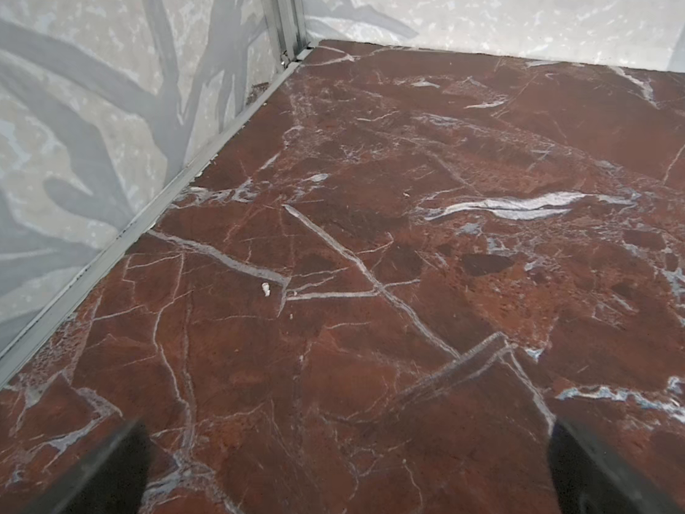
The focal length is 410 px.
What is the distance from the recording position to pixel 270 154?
0.307 metres

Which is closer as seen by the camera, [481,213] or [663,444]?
[663,444]

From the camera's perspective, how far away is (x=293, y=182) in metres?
0.285

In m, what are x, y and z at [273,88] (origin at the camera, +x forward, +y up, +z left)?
(0.371, 0.147, 0.064)

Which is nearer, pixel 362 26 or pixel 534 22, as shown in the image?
pixel 534 22

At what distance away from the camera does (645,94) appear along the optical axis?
1.007ft

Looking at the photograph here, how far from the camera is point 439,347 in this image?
7.92 inches

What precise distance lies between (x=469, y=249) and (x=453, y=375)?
7.2 centimetres

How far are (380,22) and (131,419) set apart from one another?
0.407 metres

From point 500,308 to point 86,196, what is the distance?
11.58 inches

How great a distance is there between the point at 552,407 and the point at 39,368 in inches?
9.55

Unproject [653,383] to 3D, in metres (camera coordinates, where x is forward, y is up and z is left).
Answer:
(0.182, -0.050, -0.134)

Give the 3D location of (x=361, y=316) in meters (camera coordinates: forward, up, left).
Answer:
(0.215, -0.027, -0.010)

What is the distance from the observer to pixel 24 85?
0.250m

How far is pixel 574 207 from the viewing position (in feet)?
0.805

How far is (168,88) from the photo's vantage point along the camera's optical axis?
349 millimetres

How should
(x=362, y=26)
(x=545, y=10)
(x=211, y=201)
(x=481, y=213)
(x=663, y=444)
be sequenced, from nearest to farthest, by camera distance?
1. (x=663, y=444)
2. (x=481, y=213)
3. (x=211, y=201)
4. (x=545, y=10)
5. (x=362, y=26)

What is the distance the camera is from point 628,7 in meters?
0.336

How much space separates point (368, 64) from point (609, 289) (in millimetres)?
273

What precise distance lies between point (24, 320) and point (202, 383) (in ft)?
0.573

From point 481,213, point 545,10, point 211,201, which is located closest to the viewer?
point 481,213

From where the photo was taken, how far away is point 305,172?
0.951 feet
